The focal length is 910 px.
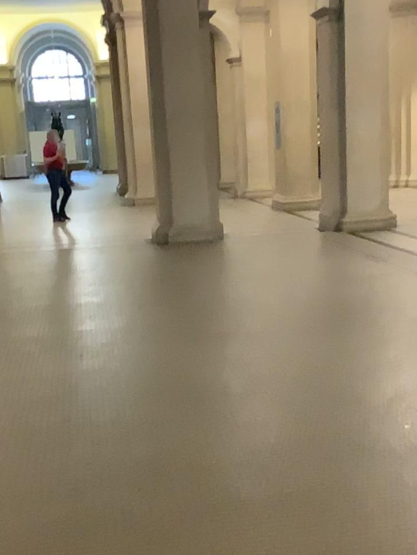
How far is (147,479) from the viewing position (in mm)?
4111

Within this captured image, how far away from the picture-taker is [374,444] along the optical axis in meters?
4.36

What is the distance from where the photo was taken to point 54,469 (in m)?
4.26

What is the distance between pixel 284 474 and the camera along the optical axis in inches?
160
